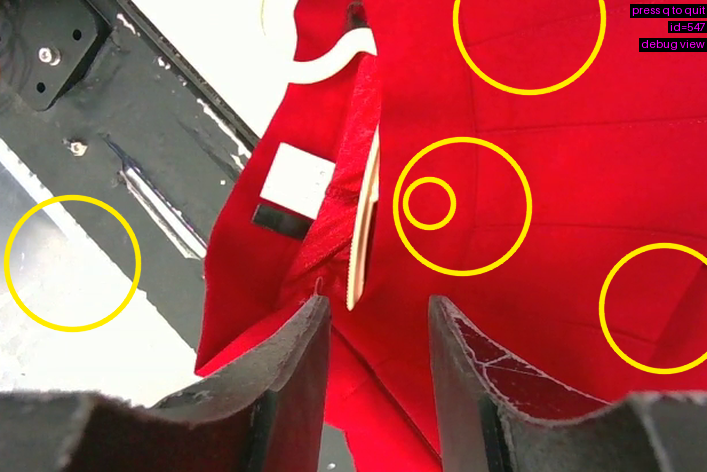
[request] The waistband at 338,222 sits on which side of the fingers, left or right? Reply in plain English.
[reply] With respect to the fingers, the waistband at 338,222 is located on the left.
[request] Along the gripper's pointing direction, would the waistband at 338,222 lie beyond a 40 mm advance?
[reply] Yes
